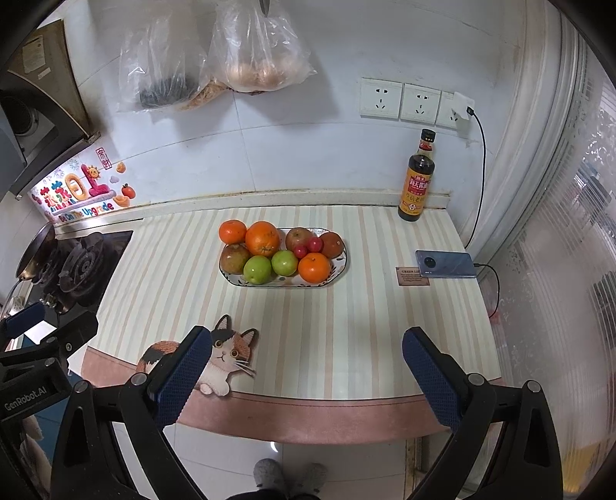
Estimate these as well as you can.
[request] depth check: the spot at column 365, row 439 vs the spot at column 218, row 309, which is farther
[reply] The spot at column 218, row 309.
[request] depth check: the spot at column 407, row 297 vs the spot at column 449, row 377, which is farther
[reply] The spot at column 407, row 297.
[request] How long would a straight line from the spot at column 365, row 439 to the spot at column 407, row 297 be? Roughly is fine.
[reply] ~29 cm.
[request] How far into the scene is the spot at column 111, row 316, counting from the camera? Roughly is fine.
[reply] ~45 cm.
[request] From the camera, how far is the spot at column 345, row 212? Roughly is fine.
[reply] ~61 cm.
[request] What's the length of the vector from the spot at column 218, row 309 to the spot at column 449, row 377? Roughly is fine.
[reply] ~46 cm.
